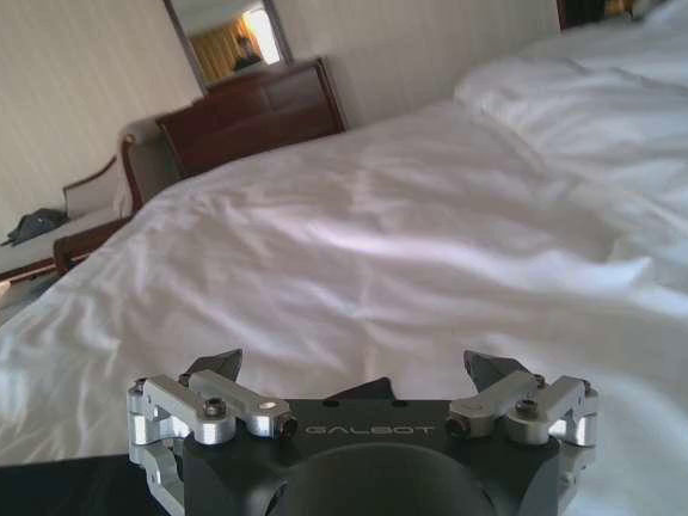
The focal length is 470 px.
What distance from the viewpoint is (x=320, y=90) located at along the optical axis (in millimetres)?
2906

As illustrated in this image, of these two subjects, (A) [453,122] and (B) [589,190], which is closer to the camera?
(B) [589,190]

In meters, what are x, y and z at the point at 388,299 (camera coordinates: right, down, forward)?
(0.049, 0.045, 0.516)

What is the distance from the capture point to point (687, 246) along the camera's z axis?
0.402 metres

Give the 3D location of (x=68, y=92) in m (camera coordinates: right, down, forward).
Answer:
(-2.053, -1.235, 3.391)

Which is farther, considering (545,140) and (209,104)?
(209,104)

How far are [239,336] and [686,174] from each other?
47.9cm

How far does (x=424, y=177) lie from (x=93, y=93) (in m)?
3.465

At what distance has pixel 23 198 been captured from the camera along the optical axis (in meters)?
3.733

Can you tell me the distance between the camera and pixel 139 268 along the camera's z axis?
88.9 centimetres

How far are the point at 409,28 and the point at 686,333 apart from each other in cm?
328.1

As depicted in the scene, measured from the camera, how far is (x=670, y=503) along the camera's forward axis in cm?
23.7

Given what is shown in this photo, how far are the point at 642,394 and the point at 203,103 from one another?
10.110 ft

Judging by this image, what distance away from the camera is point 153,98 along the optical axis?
338.9 centimetres

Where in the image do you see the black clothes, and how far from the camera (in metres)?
(49,492), 0.391 metres

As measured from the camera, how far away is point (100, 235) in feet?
5.622

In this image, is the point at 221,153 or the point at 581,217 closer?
the point at 581,217

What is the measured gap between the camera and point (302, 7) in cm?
313.1
